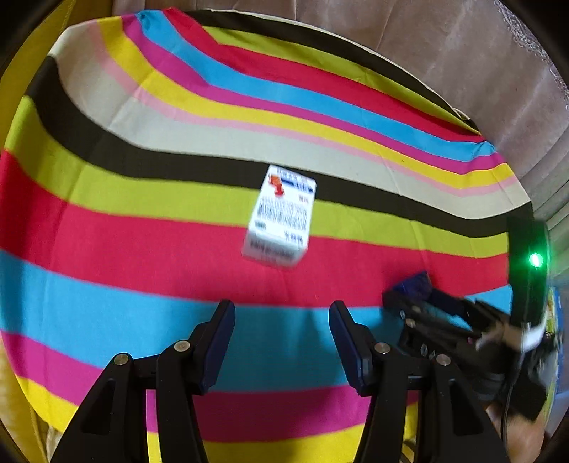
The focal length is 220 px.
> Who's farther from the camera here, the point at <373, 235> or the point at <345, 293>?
the point at <373, 235>
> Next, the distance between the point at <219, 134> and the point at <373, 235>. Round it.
about 21 cm
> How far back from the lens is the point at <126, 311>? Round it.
about 13 cm
